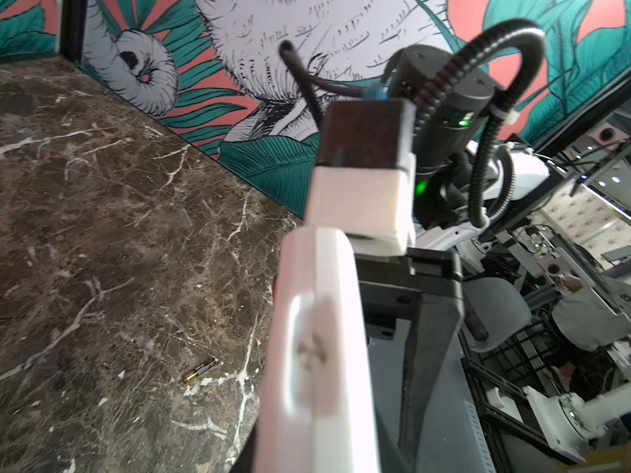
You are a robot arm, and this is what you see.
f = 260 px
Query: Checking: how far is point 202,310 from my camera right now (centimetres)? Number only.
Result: 43
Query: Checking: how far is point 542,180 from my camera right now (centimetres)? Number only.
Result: 35
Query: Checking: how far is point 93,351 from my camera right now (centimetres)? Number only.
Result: 32
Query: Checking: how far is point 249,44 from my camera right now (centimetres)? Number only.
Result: 57
